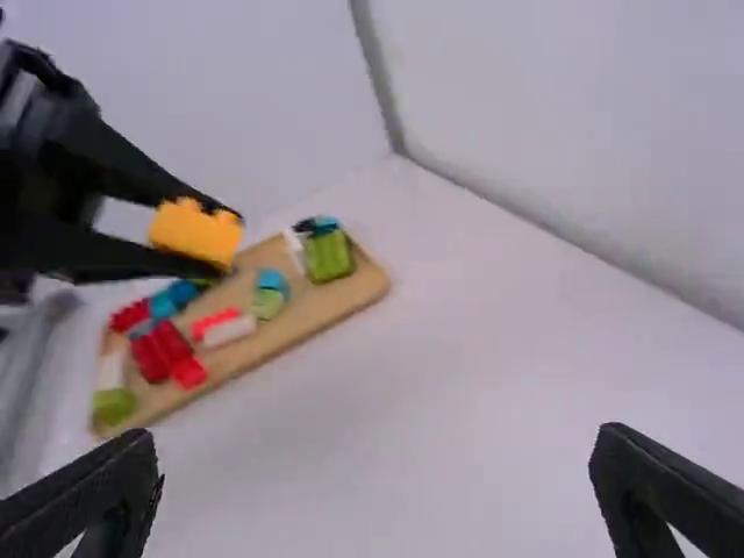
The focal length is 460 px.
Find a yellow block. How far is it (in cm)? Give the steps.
Pixel: (181, 229)
Edges: (155, 218), (239, 241)
Size in the image = √((239 − 155)² + (241 − 218)²) = 87 px
Physical size ≈ 3.2 cm
Depth = focal length × physical size ÷ size in the image = 460 × 3.2 ÷ 87 = 16.9 cm
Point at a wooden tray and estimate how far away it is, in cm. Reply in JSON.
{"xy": [316, 307], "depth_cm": 56.2}
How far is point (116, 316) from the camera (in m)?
0.670
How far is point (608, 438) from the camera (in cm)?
8.8
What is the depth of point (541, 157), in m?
0.531
